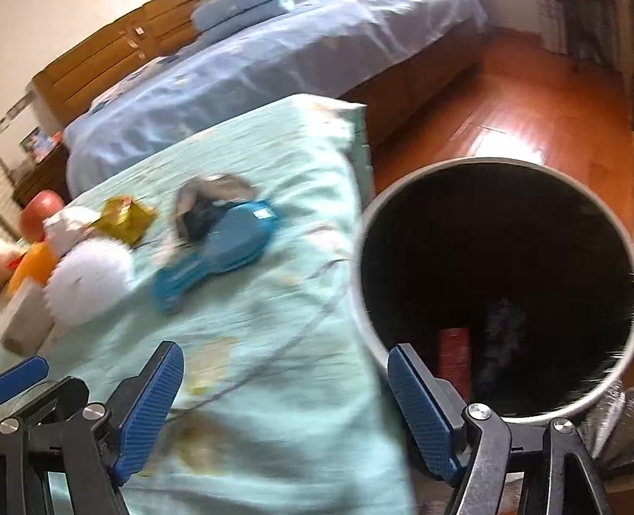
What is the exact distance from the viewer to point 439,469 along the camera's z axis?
65mm

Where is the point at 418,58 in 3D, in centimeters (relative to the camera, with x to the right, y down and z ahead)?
(37.6, -69.5, 95.5)

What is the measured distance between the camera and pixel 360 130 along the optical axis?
0.489m

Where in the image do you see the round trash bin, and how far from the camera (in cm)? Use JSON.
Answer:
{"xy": [496, 167], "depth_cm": 22.5}

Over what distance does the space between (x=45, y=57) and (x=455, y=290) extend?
2825mm

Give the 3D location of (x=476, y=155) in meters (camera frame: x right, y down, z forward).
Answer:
(0.529, -0.331, 0.942)

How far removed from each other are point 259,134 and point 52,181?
7.008ft

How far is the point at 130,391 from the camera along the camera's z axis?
7.5 centimetres

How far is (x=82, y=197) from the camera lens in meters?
0.457

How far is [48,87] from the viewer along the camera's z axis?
150.3 centimetres

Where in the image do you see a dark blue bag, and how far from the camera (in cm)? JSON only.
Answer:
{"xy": [501, 341], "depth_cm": 27.2}

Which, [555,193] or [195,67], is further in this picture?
[195,67]

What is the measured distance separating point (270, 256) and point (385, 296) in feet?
0.283

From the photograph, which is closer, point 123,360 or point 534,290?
point 123,360

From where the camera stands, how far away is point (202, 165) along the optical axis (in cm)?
33.8

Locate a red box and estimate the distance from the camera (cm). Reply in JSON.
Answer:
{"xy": [455, 355], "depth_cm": 29.7}

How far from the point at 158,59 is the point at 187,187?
91.46 inches

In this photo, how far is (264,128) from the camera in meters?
0.345

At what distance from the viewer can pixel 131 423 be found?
0.209ft

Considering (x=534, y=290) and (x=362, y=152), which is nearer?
(x=534, y=290)
